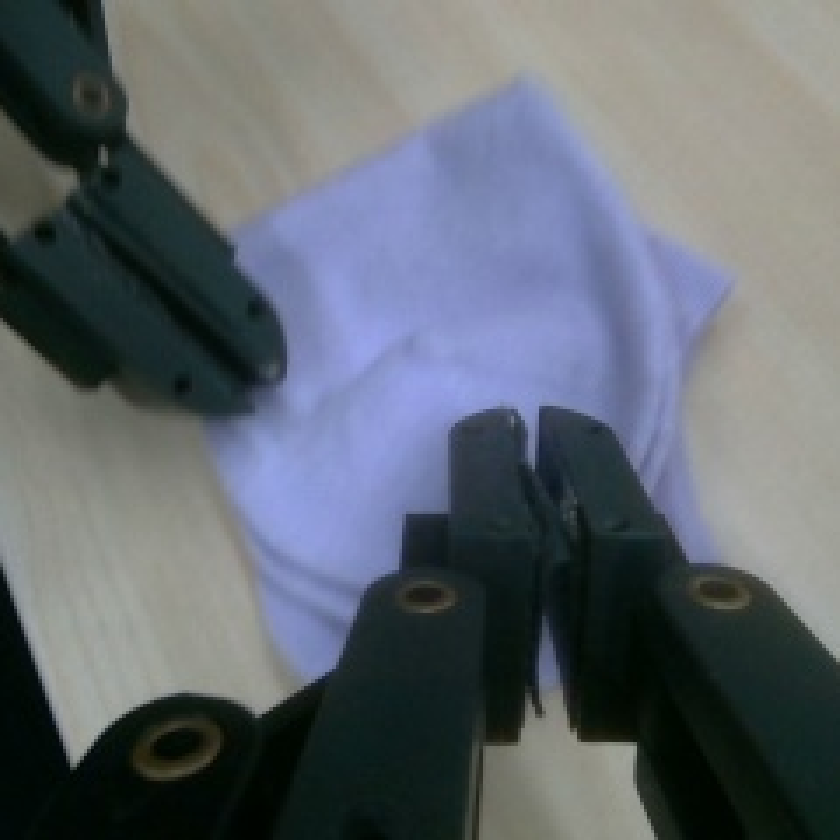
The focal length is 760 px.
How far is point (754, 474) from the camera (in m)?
0.136
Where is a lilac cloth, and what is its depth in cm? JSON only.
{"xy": [467, 278], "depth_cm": 13.0}
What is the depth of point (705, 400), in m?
0.142
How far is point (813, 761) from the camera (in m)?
0.048
